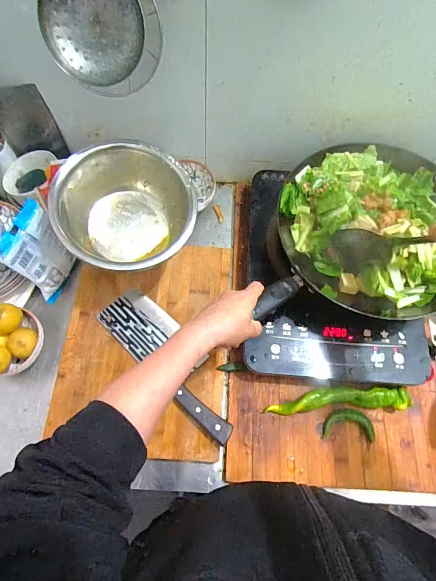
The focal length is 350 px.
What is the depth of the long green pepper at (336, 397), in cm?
56.7
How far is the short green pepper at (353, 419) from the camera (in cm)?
55.8
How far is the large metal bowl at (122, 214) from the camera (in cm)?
56.6
